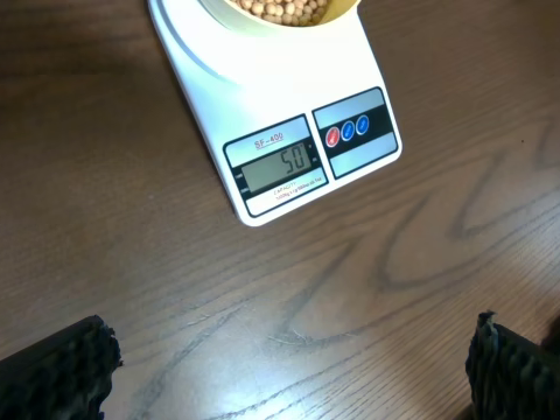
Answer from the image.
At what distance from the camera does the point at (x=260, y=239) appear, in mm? Roughly 284 millimeters from the viewpoint.
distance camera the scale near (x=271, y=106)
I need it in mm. Close to 268 millimeters.
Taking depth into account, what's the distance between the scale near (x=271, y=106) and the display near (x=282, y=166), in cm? Around 4.2 centimeters, point to point.
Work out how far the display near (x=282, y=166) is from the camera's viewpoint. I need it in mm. Depth: 274 millimeters.
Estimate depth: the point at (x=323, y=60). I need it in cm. Approximately 28.2 centimeters.
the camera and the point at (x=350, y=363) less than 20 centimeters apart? No
